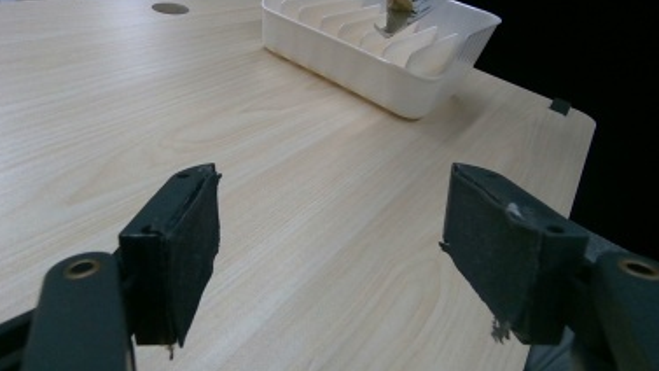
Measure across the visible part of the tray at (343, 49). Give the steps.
Actual size ~ 23.3 cm
Edge pixels: (261, 3), (465, 71)
Size in pixels = sqrt((465 - 261)**2 + (71 - 3)**2) = 215 px
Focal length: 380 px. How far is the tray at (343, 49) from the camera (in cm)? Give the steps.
Depth = focal length * actual size / size in pixels = 380 * 23.3 / 215 = 41.2 cm
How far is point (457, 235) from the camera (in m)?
0.094
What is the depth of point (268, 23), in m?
0.423
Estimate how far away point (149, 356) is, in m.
0.166
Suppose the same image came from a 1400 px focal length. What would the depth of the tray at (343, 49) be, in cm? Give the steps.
Depth = focal length * actual size / size in pixels = 1400 * 23.3 / 215 = 151.7 cm
